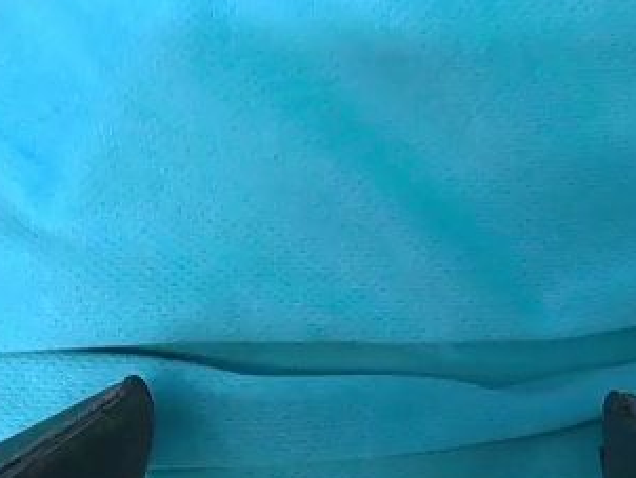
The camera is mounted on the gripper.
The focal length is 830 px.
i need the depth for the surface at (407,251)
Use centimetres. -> Roughly 15.5 cm.
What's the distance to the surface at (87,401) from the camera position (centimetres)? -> Roughly 13.9 cm.
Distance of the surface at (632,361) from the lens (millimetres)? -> Roughly 157 mm.
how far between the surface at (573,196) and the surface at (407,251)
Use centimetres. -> Roughly 3.4 cm.
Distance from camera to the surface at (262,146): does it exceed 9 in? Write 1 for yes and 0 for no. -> 0
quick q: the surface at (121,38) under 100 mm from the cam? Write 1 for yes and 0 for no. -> 0
